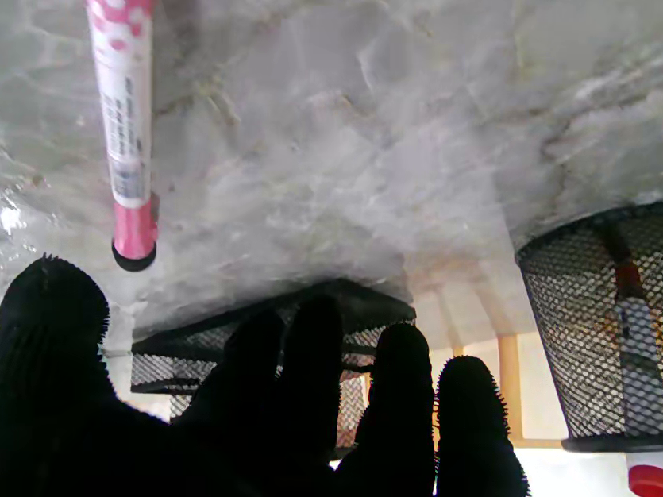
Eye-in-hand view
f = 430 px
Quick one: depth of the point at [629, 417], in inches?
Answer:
about 7.4 inches
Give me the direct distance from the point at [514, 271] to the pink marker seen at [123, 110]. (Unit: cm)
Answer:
about 24.2 centimetres
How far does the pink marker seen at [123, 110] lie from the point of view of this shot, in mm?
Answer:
about 95 millimetres
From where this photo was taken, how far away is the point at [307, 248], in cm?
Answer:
about 20.8 centimetres
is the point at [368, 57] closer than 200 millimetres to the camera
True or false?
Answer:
true
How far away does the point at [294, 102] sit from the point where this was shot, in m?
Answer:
about 0.118 metres
